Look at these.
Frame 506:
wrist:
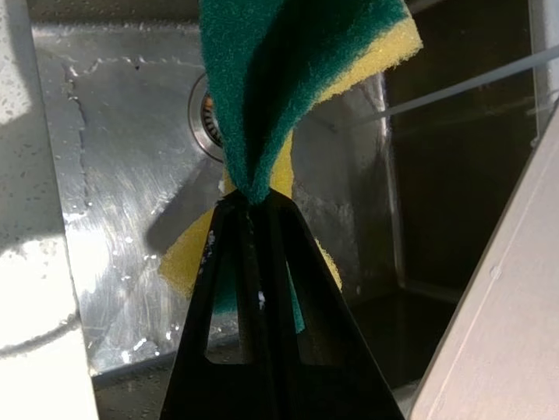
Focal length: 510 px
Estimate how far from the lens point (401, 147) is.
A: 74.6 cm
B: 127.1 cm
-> A: 74.6 cm
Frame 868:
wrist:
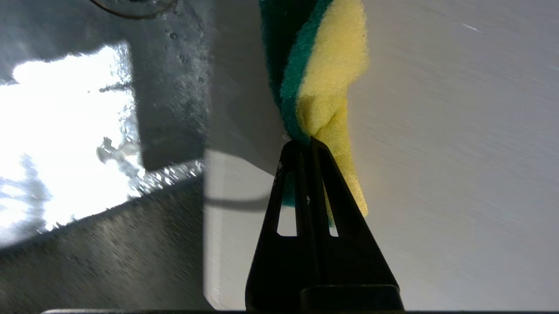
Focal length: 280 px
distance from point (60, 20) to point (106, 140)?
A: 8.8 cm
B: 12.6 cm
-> B: 12.6 cm
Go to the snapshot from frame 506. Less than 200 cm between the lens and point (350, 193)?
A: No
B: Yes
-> B: Yes
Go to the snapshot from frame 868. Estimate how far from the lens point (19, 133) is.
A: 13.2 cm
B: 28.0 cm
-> B: 28.0 cm
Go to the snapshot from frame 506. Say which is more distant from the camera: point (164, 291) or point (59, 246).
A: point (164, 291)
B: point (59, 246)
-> A: point (164, 291)
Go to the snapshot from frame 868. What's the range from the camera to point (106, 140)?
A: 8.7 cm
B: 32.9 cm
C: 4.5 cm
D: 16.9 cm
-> B: 32.9 cm
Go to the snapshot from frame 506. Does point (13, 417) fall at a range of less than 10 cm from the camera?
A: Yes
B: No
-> B: No
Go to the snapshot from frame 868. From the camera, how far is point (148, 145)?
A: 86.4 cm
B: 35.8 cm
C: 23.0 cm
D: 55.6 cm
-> B: 35.8 cm
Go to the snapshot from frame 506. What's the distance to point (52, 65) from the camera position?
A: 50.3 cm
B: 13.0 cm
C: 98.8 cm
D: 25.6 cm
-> A: 50.3 cm
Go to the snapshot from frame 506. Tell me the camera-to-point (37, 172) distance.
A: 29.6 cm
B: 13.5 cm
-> A: 29.6 cm
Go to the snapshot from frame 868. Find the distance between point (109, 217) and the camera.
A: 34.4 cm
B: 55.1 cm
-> A: 34.4 cm
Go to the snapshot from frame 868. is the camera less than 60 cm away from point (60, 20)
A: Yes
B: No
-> A: Yes
